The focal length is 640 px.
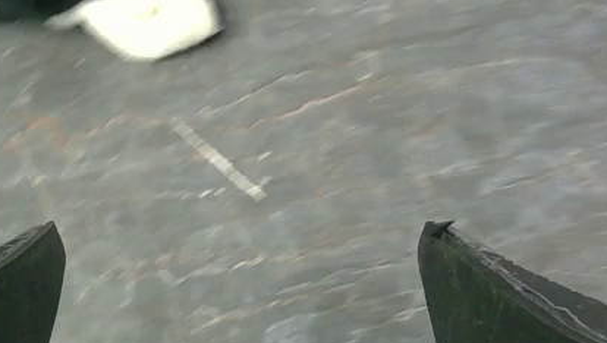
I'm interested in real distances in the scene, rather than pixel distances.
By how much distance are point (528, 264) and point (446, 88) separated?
0.099m

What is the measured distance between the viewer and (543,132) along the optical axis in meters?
0.310

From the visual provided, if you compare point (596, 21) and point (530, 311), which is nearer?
point (530, 311)

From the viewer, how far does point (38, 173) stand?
1.039 feet

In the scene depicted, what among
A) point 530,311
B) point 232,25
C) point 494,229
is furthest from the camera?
point 232,25

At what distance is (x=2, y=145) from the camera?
0.329 meters

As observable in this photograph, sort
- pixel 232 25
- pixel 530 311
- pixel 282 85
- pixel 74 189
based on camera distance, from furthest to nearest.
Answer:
pixel 232 25 > pixel 282 85 > pixel 74 189 > pixel 530 311

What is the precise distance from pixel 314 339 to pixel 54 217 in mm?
141

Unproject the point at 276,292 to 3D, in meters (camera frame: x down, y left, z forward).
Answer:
(0.052, 0.012, 0.274)

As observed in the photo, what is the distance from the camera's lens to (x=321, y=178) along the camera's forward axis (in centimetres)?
30.4

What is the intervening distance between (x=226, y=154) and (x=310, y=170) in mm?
43

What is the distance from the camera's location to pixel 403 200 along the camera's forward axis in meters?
0.295

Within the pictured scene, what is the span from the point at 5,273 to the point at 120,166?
0.689ft

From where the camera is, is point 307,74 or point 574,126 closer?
point 574,126

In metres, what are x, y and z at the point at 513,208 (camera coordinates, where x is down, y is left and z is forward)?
(0.016, -0.092, 0.289)

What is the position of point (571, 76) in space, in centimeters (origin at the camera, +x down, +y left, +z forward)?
(-4.7, -13.2, 32.7)

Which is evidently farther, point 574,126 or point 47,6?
point 47,6

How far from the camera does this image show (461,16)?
1.160 ft

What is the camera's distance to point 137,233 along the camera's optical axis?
294mm

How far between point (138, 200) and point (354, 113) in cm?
11.6

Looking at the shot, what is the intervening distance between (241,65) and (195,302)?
0.448 ft

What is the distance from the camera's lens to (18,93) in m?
0.348

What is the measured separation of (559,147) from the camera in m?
0.305
